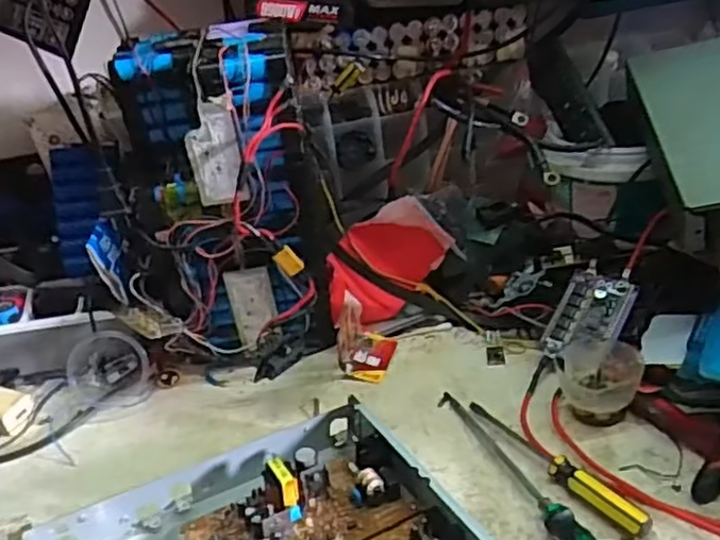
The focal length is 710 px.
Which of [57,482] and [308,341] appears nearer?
[57,482]

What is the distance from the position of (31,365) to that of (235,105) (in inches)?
13.51

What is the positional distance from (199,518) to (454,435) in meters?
0.206

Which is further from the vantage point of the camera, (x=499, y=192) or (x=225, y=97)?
(x=499, y=192)

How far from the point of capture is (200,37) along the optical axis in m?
0.591

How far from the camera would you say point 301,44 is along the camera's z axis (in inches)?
28.05

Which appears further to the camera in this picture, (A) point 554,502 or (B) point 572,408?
(B) point 572,408

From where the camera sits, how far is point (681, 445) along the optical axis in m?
0.524

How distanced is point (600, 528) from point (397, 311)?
0.291 m

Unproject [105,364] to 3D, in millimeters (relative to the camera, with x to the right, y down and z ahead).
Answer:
(-242, 90, 684)

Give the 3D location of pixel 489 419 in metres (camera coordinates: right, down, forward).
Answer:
(0.105, 0.121, 0.575)

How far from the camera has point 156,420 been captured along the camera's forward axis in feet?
2.069

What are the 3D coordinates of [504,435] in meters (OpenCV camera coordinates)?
(0.114, 0.130, 0.557)

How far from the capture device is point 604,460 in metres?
0.525

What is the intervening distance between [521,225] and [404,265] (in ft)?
0.400

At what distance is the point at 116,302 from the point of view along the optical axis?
649mm

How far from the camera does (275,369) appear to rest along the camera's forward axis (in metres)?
0.583

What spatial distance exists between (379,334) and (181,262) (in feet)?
0.645

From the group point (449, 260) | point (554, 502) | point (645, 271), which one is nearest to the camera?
point (554, 502)

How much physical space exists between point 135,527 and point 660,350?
412 millimetres

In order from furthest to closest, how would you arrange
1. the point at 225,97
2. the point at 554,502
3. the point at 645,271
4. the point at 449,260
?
1. the point at 449,260
2. the point at 645,271
3. the point at 225,97
4. the point at 554,502

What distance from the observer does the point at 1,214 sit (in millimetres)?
746

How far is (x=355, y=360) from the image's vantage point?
0.654 metres
